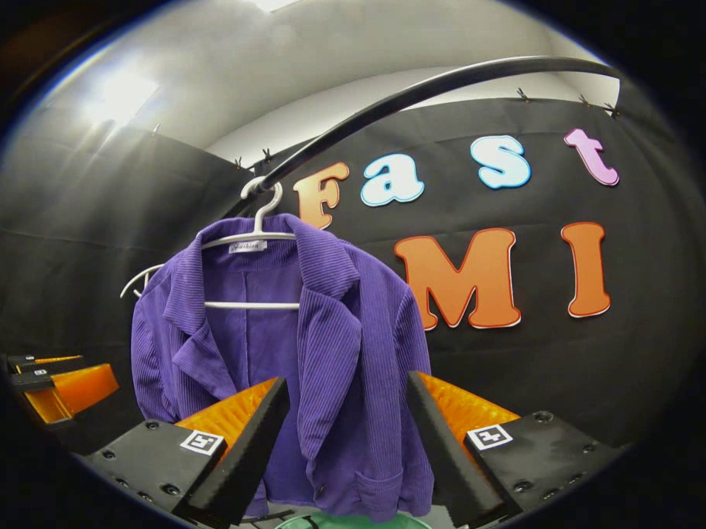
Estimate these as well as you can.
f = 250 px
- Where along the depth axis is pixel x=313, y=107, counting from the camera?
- The camera is 158.7 cm from pixel x=313, y=107.
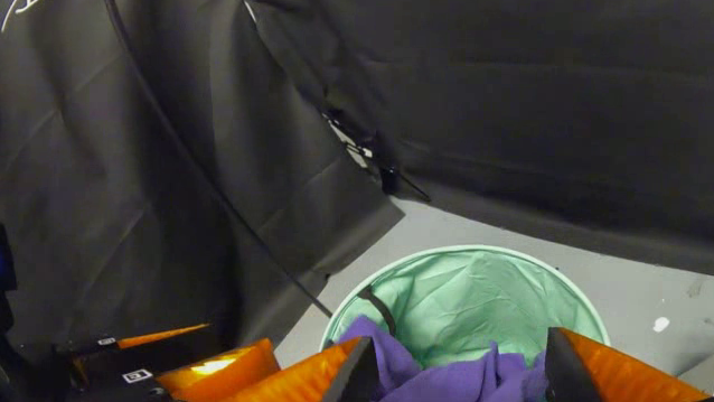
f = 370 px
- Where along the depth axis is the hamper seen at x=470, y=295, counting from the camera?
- The camera is 52.8 cm from the hamper seen at x=470, y=295.
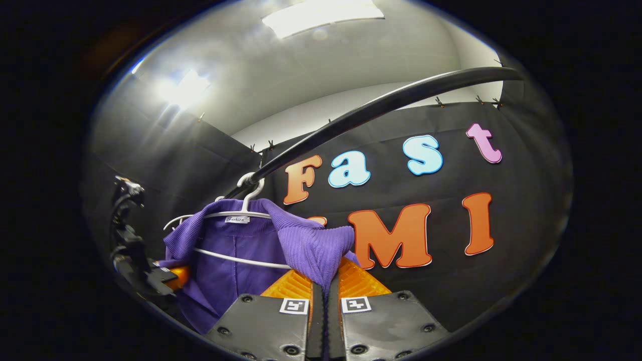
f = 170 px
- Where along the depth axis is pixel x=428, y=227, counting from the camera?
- The camera is 55.5 cm from pixel x=428, y=227.
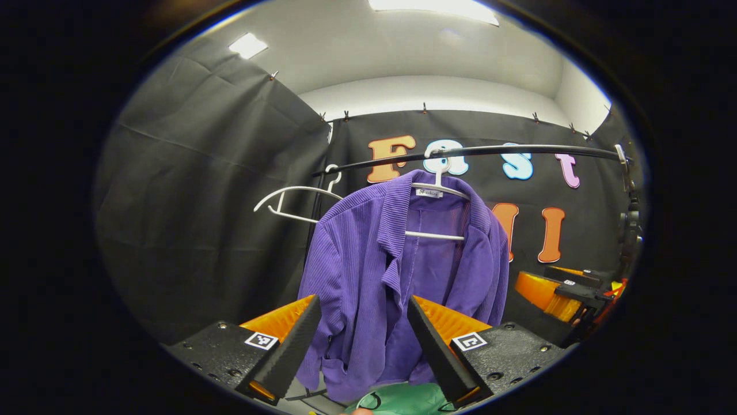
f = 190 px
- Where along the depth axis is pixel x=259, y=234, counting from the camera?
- The camera is 72.1 cm from pixel x=259, y=234.
